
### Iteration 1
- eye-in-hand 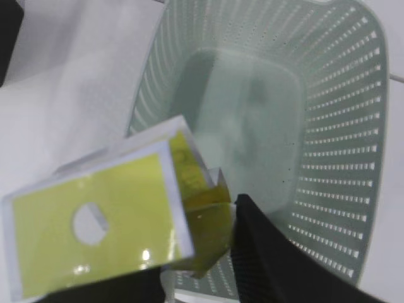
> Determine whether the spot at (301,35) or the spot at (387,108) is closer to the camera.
spot at (387,108)

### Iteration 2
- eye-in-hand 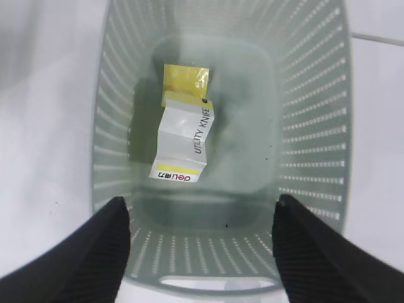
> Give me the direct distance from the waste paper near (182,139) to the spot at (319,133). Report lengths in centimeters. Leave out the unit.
9.8
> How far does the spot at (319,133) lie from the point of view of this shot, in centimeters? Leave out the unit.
22.1
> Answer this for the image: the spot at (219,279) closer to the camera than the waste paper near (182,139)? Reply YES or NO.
YES.
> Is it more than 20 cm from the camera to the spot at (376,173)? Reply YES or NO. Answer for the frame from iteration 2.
YES.
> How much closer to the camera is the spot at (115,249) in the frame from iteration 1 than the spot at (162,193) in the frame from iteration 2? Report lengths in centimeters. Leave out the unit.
19.2
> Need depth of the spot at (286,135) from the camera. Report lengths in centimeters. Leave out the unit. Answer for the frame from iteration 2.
26.6
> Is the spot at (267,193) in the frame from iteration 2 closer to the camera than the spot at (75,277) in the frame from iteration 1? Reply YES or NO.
NO.
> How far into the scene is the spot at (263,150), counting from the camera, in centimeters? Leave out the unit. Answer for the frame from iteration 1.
27.3
